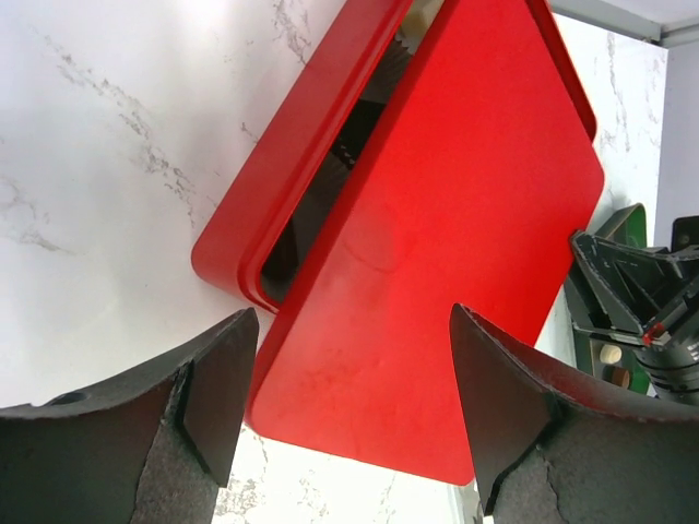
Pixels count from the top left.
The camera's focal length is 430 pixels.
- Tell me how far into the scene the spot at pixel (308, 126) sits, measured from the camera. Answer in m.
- 0.186 meters
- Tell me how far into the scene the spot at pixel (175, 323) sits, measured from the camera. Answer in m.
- 0.207 meters
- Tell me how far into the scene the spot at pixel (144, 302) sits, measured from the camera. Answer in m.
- 0.197 meters
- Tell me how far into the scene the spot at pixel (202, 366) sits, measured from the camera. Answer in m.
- 0.097 meters
